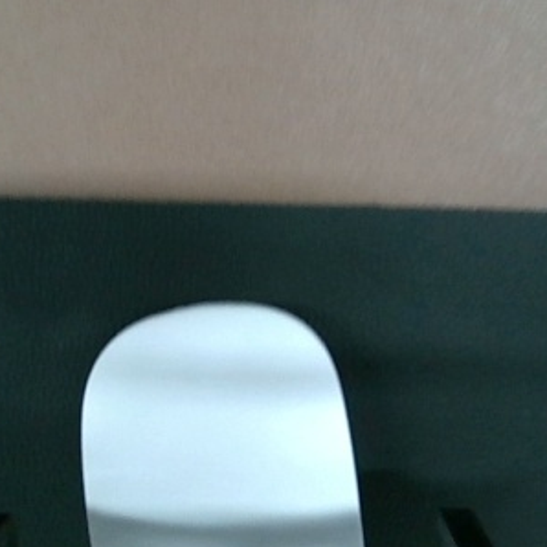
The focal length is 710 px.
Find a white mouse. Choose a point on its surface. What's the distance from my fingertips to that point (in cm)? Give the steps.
Where the fingertips would meet: at (230, 524), depth ≈ 16.4 cm
White mouse: at (223, 468), depth ≈ 15.6 cm
Ahead = object depth - fingertip depth = 15.6 - 16.4 = -0.8 cm
Right of the fingertips ≈ -0.1 cm
Down from the fingertips ≈ -1.5 cm
Straight-line distance = sqrt(ahead^2 + right^2 + down^2) = sqrt((-0.8)^2 + (-0.1)^2 + (-1.5)^2) = 1.7 cm
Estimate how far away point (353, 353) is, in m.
0.16
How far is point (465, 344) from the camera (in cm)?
16.1
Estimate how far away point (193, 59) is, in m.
0.15
